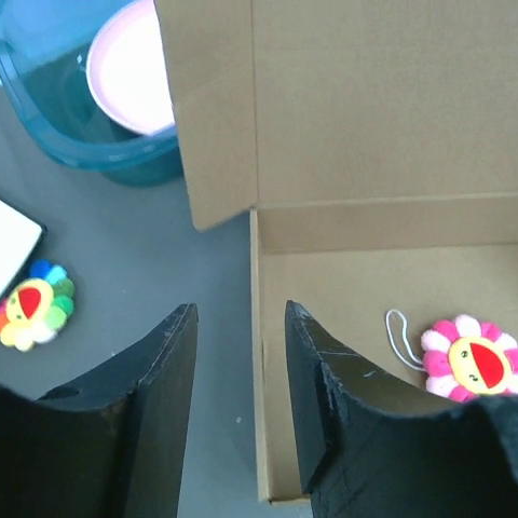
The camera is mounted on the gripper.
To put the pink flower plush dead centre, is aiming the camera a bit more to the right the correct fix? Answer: yes
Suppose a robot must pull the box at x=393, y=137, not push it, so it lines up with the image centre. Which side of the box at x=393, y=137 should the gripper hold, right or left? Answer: left
